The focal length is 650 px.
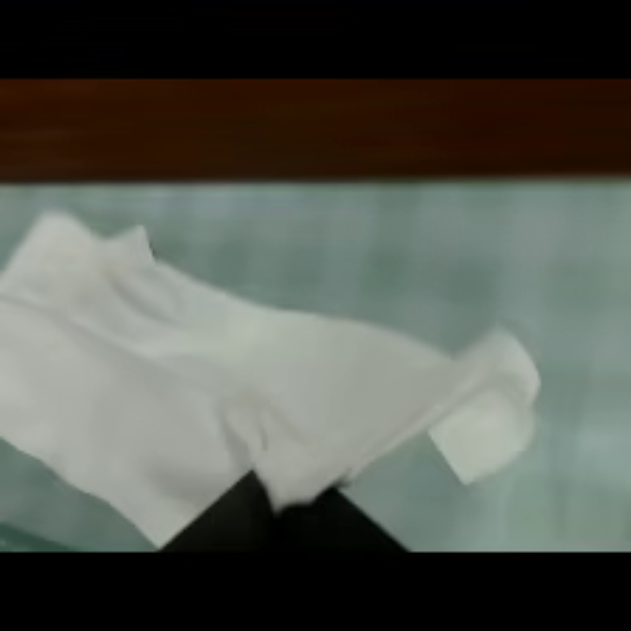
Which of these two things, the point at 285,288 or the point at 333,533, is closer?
the point at 333,533

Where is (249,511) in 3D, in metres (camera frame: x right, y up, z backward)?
(-0.006, -0.037, -0.150)

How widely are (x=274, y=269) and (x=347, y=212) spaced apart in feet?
0.256

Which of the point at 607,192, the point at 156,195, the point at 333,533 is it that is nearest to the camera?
the point at 333,533

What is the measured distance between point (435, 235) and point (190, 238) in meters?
0.232

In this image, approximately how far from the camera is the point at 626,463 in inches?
16.56

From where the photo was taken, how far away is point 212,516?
147 mm

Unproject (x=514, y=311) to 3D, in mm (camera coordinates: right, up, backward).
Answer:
(172, 28, -464)

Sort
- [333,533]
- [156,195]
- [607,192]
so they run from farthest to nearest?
[156,195], [607,192], [333,533]

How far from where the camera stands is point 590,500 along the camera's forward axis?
0.425 m

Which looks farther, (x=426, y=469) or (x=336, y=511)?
(x=426, y=469)

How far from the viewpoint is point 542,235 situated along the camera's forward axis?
0.465m

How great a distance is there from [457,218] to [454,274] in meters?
0.045

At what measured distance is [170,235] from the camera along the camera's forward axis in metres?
0.619

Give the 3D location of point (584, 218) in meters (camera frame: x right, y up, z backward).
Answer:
(0.218, 0.093, -0.456)

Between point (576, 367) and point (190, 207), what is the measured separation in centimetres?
36.8

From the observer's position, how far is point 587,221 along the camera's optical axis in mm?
455

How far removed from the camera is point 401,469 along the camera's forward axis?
47.5 cm

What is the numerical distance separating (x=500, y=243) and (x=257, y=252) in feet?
0.665

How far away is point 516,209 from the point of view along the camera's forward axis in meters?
0.477

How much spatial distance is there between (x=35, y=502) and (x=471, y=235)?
1.513ft

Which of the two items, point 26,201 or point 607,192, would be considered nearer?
point 607,192

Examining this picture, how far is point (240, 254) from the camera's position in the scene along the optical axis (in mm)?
576
